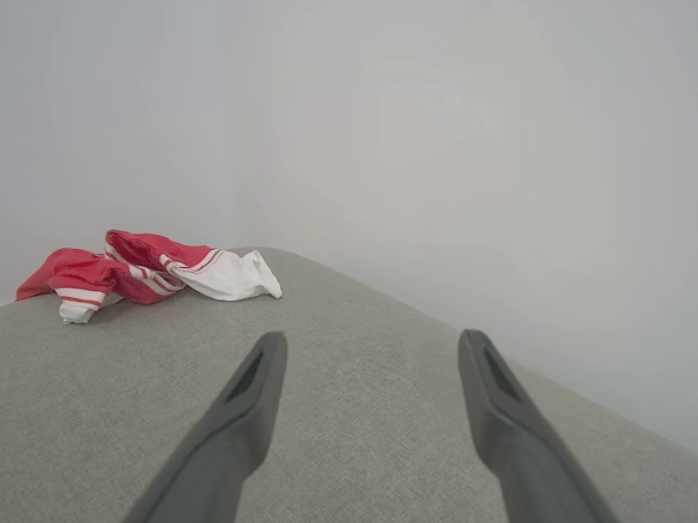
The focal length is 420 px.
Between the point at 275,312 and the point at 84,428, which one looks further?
the point at 275,312

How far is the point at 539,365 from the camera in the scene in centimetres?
52.3

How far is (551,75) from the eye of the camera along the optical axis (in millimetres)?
433

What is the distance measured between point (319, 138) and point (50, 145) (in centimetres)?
48.3

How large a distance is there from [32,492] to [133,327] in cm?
16.6

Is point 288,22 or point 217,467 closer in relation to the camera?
point 217,467

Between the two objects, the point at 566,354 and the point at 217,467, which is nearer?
the point at 217,467

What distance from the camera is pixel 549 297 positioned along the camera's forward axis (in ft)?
1.617

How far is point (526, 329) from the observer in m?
0.522

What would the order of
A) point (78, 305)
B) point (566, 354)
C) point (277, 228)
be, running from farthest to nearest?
point (277, 228)
point (566, 354)
point (78, 305)

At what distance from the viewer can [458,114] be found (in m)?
0.506

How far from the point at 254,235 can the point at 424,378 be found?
551 mm

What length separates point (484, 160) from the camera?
0.501m

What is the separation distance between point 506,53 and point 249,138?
47.3 cm

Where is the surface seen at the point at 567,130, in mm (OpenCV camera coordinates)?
(226, -136, 437)

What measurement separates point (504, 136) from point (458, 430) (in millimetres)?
329

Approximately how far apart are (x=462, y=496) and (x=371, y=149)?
0.457 m

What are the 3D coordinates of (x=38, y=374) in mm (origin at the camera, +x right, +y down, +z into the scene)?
(-243, 89, 335)

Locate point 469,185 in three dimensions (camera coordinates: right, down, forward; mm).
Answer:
(148, -93, 520)

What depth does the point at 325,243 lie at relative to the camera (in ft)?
2.338

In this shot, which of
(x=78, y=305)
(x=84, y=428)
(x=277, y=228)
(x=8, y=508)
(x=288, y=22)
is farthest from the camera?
(x=277, y=228)

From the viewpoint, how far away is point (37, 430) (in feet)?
0.957

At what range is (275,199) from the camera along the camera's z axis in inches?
30.31
